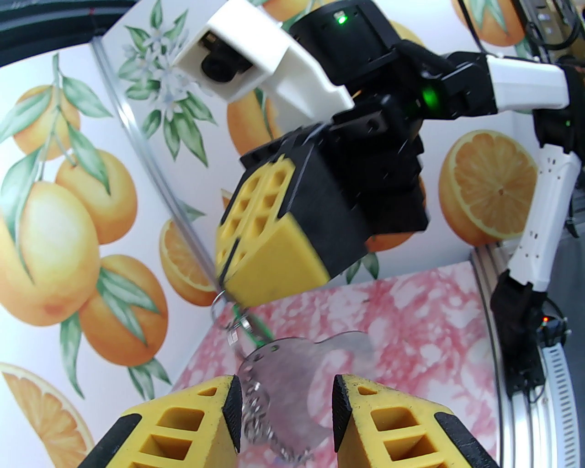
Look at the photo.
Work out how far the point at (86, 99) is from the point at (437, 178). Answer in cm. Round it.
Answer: 89 centimetres.
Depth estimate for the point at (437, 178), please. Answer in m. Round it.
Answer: 0.60 metres.
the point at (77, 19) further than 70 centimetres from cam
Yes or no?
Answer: Yes.
